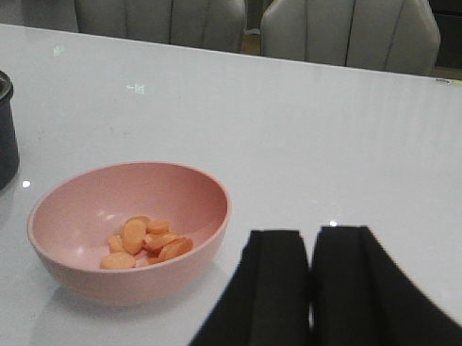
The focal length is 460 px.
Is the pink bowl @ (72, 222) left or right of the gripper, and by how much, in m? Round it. 0.17 metres left
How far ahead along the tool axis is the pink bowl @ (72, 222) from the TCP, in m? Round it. 0.20 metres
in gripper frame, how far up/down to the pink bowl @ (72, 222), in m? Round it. 0.11 metres down
